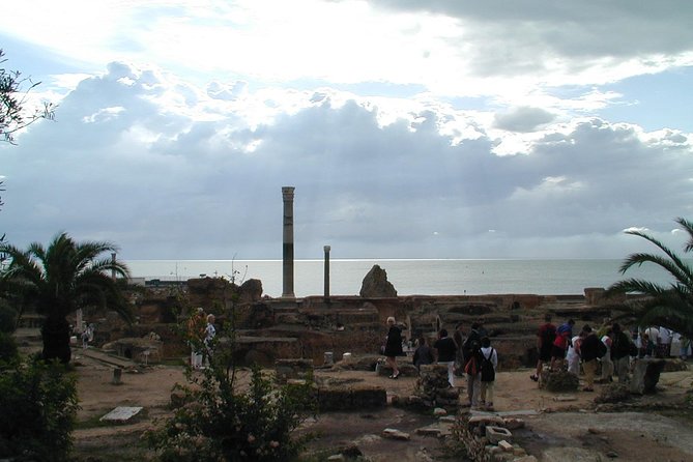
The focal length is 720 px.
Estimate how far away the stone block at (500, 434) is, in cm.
939.1
